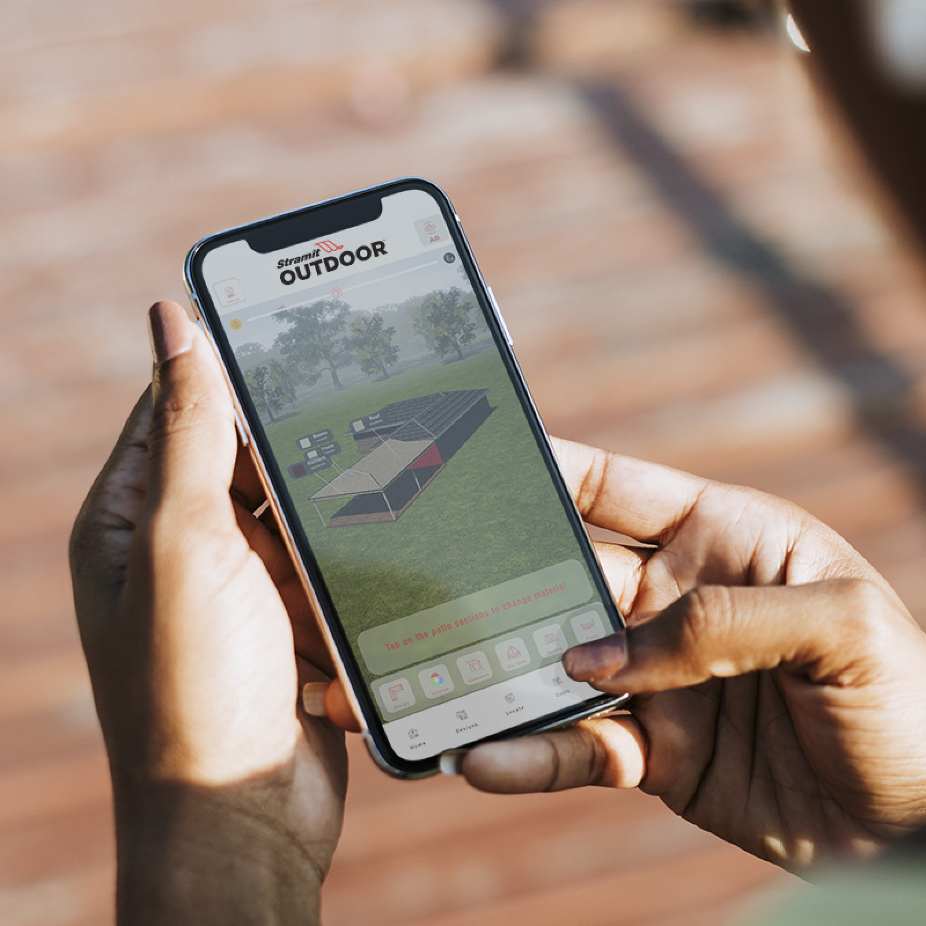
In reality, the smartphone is 6.7 centimeters wide.
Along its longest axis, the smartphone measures 13.6 centimeters.
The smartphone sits 32.1 centimeters from the camera.
